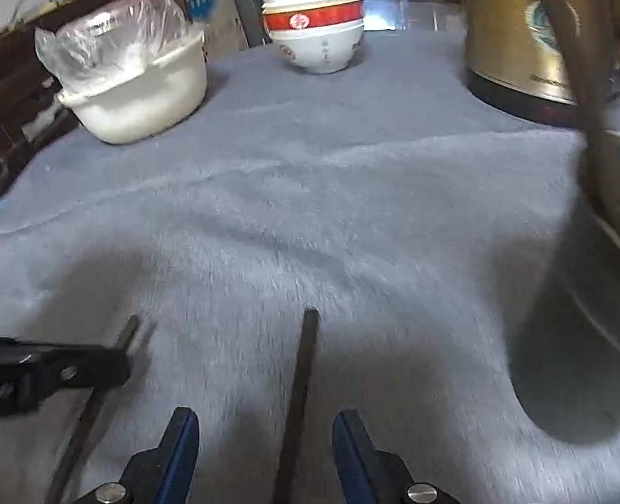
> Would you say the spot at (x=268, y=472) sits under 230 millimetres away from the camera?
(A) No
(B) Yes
B
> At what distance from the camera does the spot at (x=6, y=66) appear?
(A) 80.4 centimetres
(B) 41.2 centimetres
B
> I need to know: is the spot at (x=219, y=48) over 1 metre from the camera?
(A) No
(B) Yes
B
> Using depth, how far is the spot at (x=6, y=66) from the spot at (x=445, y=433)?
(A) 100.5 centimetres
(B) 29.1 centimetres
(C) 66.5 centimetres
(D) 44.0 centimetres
C
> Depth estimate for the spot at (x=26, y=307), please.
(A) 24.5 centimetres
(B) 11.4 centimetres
A
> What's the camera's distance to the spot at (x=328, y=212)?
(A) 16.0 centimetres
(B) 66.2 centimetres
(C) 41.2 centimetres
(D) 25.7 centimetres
D
